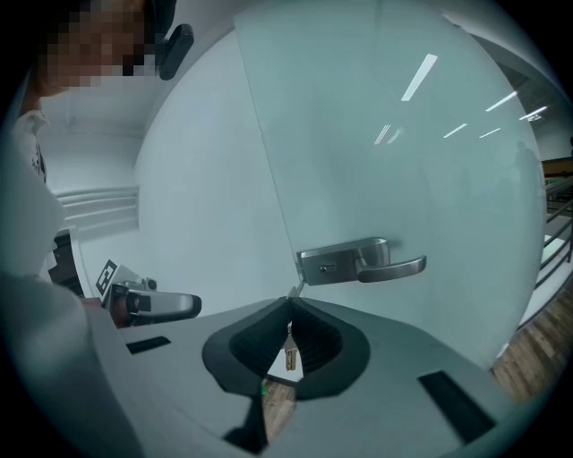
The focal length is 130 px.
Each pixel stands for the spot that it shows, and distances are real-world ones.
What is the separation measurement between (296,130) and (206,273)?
50.3 centimetres

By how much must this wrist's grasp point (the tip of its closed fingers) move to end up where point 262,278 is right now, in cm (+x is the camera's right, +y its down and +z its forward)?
(-6.2, 8.2, 24.4)

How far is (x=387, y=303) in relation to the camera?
23.0 centimetres

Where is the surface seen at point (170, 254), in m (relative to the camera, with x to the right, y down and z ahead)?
(-0.506, 0.110, 0.469)

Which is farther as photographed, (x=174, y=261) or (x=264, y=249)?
(x=174, y=261)

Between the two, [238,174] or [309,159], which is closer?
[309,159]

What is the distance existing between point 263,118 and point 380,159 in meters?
0.266

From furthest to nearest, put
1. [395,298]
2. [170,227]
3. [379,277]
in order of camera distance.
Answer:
[170,227] > [395,298] > [379,277]

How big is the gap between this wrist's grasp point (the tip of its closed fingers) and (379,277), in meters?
0.147

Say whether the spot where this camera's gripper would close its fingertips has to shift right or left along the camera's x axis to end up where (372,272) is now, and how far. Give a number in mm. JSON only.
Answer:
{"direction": "right", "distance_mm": 124}

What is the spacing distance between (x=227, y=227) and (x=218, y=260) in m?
0.117

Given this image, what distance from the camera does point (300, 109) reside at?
238mm

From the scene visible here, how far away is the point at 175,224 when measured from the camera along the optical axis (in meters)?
0.434

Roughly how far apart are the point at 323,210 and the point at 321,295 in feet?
0.591

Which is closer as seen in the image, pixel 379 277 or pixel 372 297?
pixel 379 277

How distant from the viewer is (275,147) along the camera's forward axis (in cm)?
26.0

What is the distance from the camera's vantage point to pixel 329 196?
0.238 meters

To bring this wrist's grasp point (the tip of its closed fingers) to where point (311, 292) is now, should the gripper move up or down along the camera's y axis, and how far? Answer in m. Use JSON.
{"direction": "down", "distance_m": 0.086}

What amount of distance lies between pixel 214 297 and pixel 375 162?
60.0 cm

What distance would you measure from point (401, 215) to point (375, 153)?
0.401 feet

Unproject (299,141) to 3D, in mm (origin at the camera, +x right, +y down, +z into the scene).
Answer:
(23, -177, 245)

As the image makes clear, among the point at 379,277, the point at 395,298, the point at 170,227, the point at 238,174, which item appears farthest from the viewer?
the point at 170,227

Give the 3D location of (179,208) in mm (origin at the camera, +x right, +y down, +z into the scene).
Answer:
(-404, -75, 421)

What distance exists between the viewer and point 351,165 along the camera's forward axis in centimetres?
22.0

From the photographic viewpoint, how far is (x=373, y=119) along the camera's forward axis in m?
0.192

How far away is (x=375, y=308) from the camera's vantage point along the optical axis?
9.39 inches

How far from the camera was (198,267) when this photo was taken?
1.392 ft
